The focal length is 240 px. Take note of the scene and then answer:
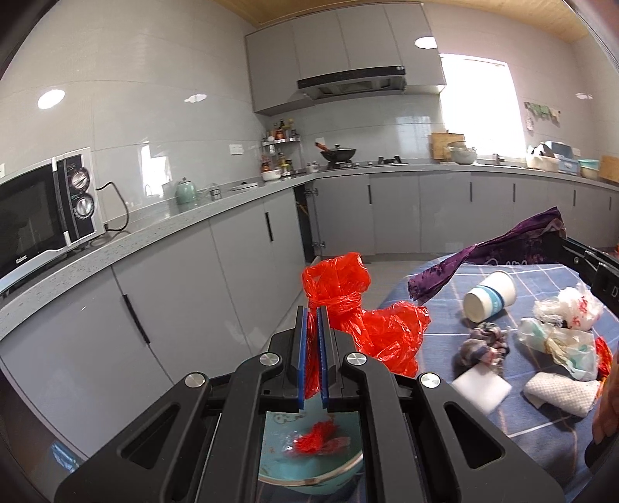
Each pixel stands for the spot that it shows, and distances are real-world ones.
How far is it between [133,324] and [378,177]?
172.9 cm

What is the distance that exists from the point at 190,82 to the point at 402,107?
73.49 inches

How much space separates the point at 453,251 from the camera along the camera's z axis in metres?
1.703

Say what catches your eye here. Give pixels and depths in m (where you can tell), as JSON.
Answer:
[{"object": "teal round bin", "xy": [309, 469]}, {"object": "crumpled red plastic bag", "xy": [363, 313], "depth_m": 0.138}]

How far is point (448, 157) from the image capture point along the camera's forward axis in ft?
5.899

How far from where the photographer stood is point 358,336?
12.5cm

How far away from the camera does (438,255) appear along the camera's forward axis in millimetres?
1764

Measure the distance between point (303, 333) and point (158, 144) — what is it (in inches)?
57.35

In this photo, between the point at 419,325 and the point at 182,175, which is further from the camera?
the point at 182,175

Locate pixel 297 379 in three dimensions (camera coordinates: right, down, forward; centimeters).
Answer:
(-0.4, 4.2, 7.3)

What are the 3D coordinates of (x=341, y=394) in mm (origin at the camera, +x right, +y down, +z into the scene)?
(10, 44, 65)

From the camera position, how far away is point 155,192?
1.086 meters

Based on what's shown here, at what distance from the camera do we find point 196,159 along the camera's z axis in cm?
137.0

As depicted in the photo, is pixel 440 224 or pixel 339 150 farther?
pixel 339 150

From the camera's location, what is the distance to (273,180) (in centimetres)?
177.1

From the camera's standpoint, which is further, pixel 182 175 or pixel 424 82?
pixel 424 82

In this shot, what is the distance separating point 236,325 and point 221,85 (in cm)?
181.7

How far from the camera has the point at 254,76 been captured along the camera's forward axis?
71.03 inches
